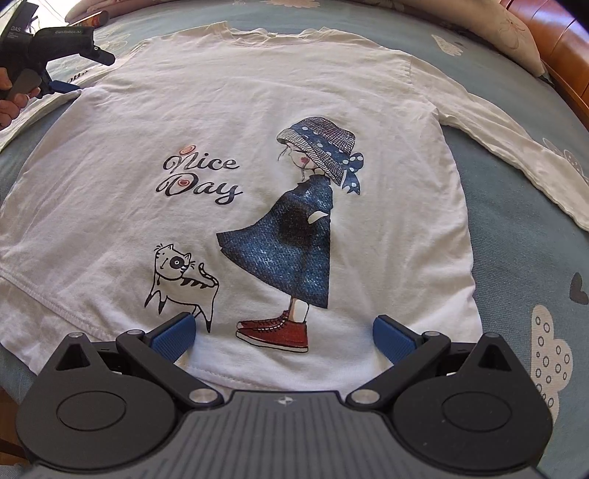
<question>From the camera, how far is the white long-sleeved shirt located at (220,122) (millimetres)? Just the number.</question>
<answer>220</answer>
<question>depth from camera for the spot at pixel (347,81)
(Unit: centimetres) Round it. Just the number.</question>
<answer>26</answer>
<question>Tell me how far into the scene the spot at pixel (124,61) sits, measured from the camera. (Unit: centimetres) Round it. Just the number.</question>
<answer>30</answer>
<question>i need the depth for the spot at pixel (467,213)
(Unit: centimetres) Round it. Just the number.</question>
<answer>18</answer>
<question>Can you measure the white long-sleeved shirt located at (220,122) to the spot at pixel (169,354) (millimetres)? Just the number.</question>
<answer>198</answer>
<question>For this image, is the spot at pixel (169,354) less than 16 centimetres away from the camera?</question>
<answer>Yes</answer>
